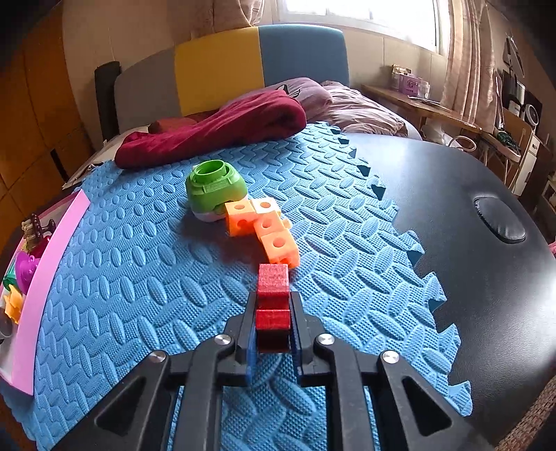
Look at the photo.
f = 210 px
estimated depth of the blue foam mat @ x=138, y=277 (centimeters)	15.0
pixel of the green round toy	x=215, y=189
greater camera distance (the dark red cloth @ x=215, y=135, pixel x=375, y=111)	pixel x=375, y=111
